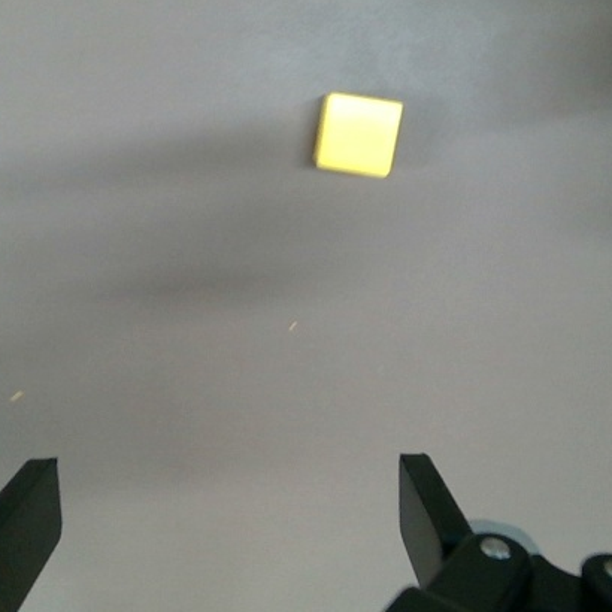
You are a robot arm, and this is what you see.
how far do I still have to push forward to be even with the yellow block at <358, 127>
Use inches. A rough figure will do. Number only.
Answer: 9
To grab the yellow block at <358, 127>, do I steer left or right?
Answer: right
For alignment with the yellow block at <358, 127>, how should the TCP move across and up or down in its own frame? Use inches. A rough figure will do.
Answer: right by 3, then up by 5
